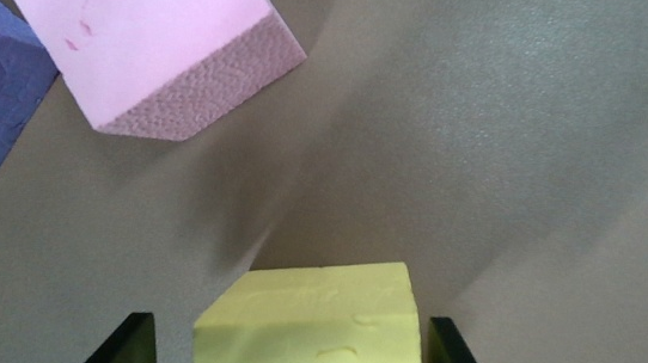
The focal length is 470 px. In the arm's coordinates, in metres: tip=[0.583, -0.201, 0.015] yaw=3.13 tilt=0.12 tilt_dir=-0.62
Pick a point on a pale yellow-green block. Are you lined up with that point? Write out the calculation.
Pale yellow-green block: pixel (309, 352)
Going straight down, the gripper lands at: (292, 341)
Gap right in the picture ≈ 0.012 m
Gap up in the picture ≈ 0.013 m (measured parallel to the ground, though from here the point appears below the landing spot)
Picture right, in the arm's axes = (cos(yaw), sin(yaw)) = (cos(3.13), sin(3.13)) = (-1.000, 0.012)
Picture up, in the arm's axes = (-sin(yaw), cos(yaw)) = (-0.012, -1.000)
Move = gap right × picture right + gap up × picture up = 0.012 × (-1.000, 0.012) + 0.013 × (-0.012, -1.000) = (-0.012, -0.013) m
Goal = tip + move = (0.583, -0.201) + (-0.012, -0.013) = (0.571, -0.214) m
Distance to move = √((-0.012)² + (-0.013)²) = 0.018 m
Lined up (within 0.02 m)? 0.018 < 0.02, so yes
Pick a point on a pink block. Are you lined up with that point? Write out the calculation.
Pink block: pixel (159, 30)
Going straight down, the gripper lands at: (292, 341)
Gap right in the picture ≈ -0.028 m
Gap up in the picture ≈ 0.101 m
Picture right, in the arm's axes = (cos(yaw), sin(yaw)) = (cos(3.13), sin(3.13)) = (-1.000, 0.012)
Picture up, in the arm's axes = (-sin(yaw), cos(yaw)) = (-0.012, -1.000)
Move = gap right × picture right + gap up × picture up = -0.028 × (-1.000, 0.012) + 0.101 × (-0.012, -1.000) = (0.027, -0.101) m
Goal = tip + move = (0.583, -0.201) + (0.027, -0.101) = (0.610, -0.302) m
Distance to move = √(0.027² + (-0.101)²) = 0.105 m
Lined up (within 0.02 m)? 0.105 ≥ 0.02, so no
